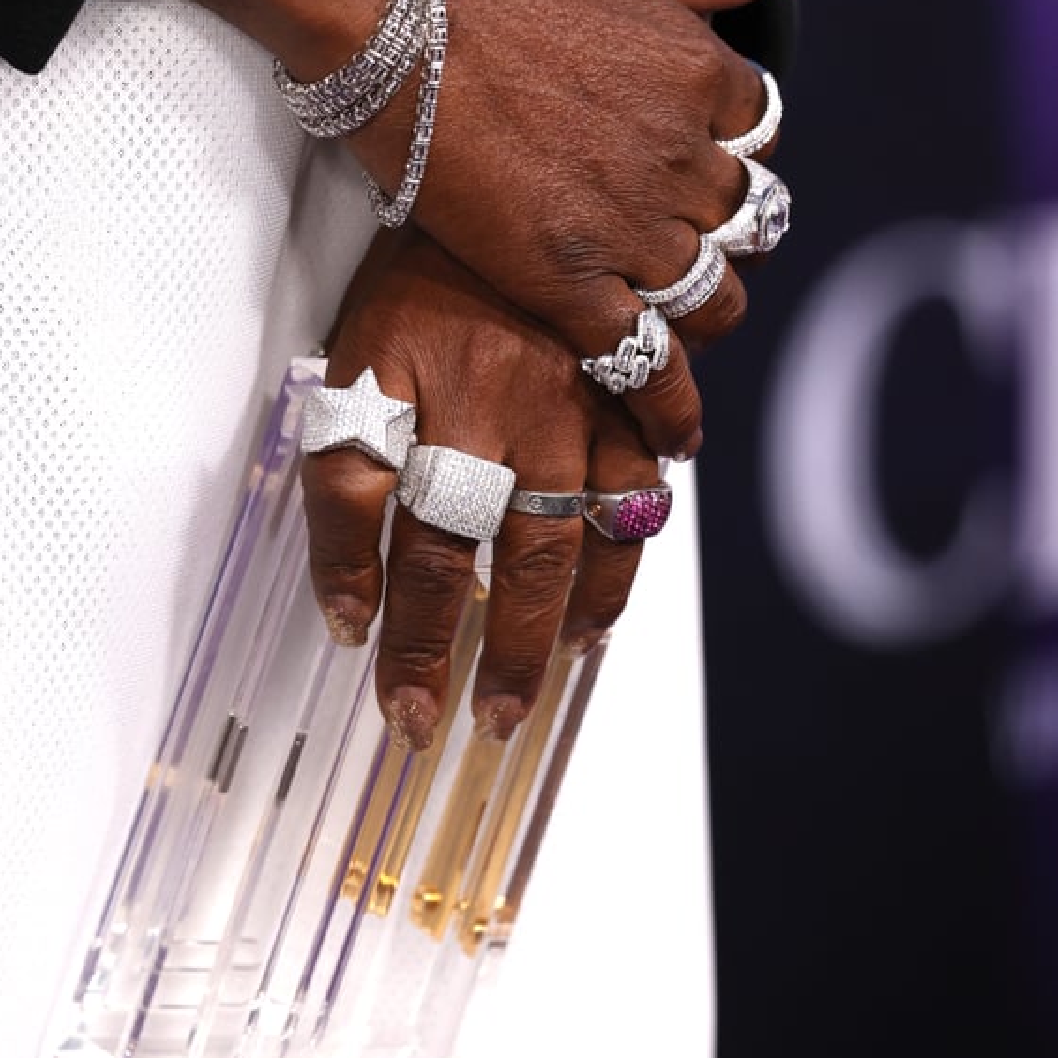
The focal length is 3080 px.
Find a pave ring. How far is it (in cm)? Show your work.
Position in the image: (454, 490)
Edges: (400, 471), (505, 509)
Span in pixels = √((505 − 400)² + (509 − 471)²) = 112 px
Physical span ≈ 2.3 cm
Depth = focal length × physical span ÷ span in pixels = 3080 × 2.3 ÷ 112 = 63.2 cm
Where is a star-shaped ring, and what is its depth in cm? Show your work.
Position in the image: (359, 421)
Edges: (302, 413), (415, 428)
Span in pixels = √((415 − 302)² + (428 − 413)²) = 114 px
Physical span ≈ 2.4 cm
Depth = focal length × physical span ÷ span in pixels = 3080 × 2.4 ÷ 114 = 64.8 cm
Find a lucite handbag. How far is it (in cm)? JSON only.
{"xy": [306, 861], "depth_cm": 70.0}
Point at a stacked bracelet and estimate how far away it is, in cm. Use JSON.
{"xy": [394, 42], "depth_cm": 61.9}
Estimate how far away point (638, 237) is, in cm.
64.4
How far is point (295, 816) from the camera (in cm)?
70.1
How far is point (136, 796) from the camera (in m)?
0.69
